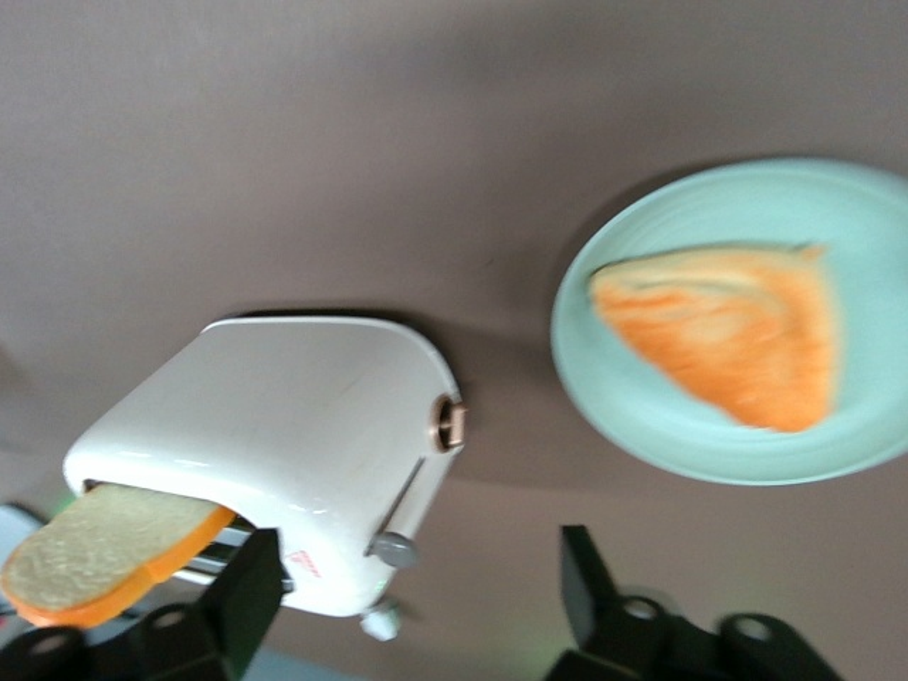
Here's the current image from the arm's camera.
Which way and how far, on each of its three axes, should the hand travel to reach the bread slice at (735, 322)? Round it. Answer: 14 centimetres right, 5 centimetres up and 11 centimetres forward, gripper frame.
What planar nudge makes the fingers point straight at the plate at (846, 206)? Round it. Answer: Shift 19 centimetres right and 10 centimetres up.
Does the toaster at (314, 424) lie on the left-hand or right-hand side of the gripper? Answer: Confirmed: left.
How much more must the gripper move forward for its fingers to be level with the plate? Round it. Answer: The plate is 11 centimetres ahead.
